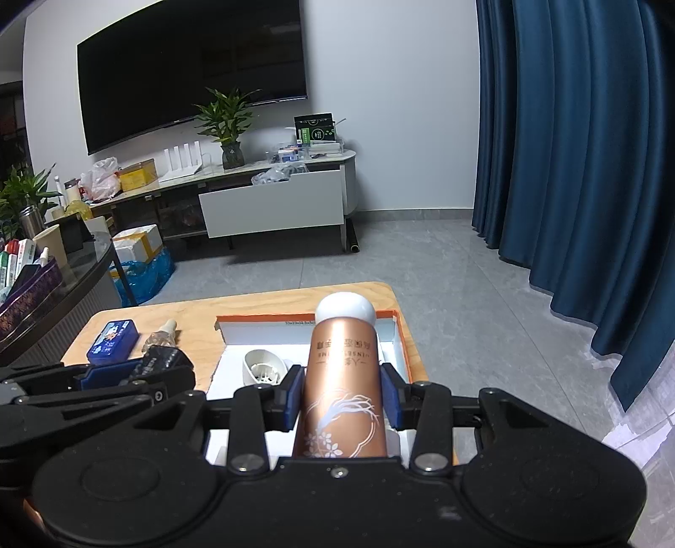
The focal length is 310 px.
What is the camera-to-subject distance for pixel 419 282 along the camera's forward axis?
1.186m

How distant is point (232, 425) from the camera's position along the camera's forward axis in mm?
72

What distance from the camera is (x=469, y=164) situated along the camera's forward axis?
58.77 inches

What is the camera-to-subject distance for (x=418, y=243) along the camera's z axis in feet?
4.815

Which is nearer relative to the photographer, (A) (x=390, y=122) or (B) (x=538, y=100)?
(B) (x=538, y=100)

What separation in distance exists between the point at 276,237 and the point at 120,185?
0.937 meters

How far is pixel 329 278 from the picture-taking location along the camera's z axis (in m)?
1.256

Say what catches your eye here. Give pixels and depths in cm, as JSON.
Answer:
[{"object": "bottle", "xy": [343, 381], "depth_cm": 11.6}]

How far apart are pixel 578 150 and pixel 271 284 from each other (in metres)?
1.260

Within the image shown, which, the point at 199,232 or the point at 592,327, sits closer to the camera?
the point at 592,327

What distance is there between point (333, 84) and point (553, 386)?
1543mm

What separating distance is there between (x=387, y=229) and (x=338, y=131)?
1.899 ft

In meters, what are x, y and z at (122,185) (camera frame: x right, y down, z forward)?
(-1.157, -0.592, 1.296)

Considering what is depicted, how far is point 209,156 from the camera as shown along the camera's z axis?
144.1cm

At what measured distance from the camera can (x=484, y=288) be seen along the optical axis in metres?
1.115

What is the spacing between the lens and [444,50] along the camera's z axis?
1.129m

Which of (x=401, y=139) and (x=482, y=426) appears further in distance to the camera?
(x=401, y=139)

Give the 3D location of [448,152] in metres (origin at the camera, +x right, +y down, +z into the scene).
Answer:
(0.573, -0.763, 1.465)
